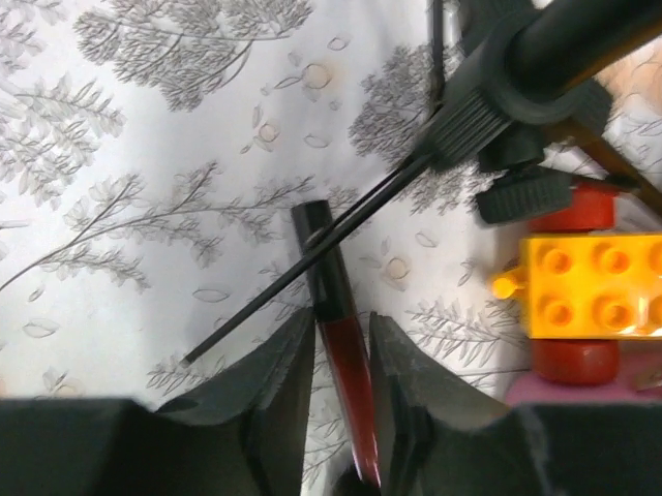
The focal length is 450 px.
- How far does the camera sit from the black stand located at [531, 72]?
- 8 centimeters.
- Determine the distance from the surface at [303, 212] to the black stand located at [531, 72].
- 8 centimeters.
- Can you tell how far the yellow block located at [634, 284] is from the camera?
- 13 centimeters.
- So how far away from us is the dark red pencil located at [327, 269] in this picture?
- 14 centimeters.
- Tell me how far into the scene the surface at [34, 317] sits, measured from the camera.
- 15 centimeters.
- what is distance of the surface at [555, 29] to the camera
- 7 centimeters.
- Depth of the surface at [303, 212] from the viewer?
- 15 centimeters.
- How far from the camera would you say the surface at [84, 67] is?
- 15 centimeters.
